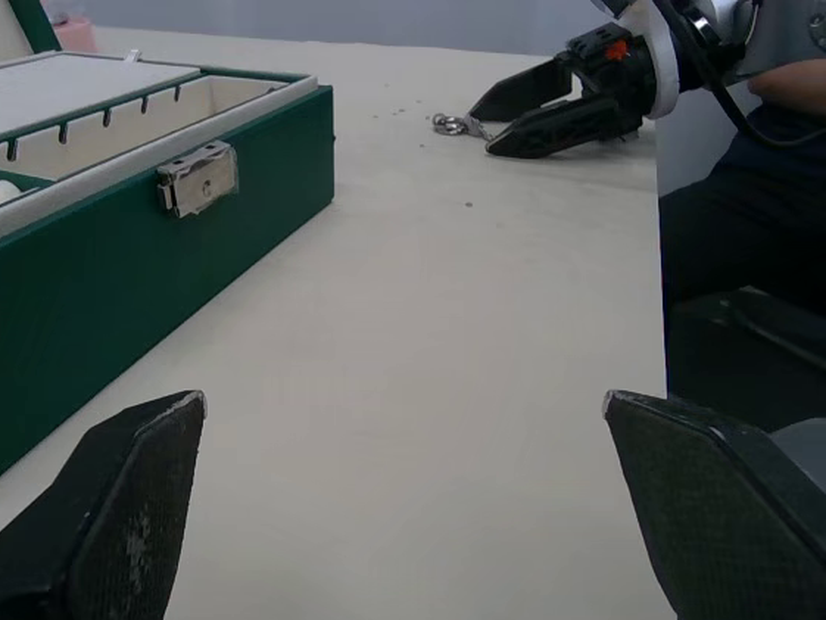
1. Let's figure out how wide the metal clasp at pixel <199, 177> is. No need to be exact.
Something like 2 cm.
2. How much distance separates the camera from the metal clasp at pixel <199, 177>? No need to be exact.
19 cm from the camera.
